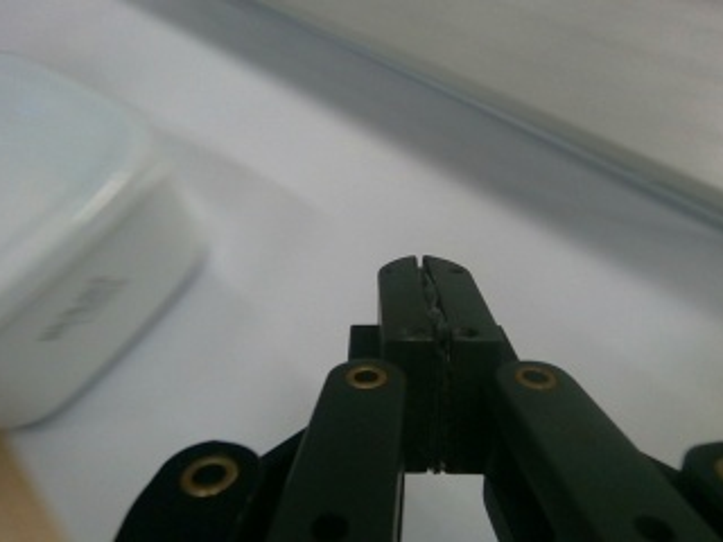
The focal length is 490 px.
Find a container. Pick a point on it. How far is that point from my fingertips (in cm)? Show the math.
Where the fingertips would meet: at (417, 299), depth ≈ 11.2 cm
Container: at (50, 247), depth ≈ 13.7 cm
Ahead = object depth - fingertip depth = 13.7 - 11.2 = 2.5 cm
Right of the fingertips ≈ -10.1 cm
Down from the fingertips ≈ -1.3 cm
Distance = √(ahead² + right² + down²) = √(2.5² + (-10.1)² + (-1.3)²) = 10.5 cm
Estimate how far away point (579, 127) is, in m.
0.21
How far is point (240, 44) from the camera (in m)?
0.30
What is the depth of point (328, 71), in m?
0.28
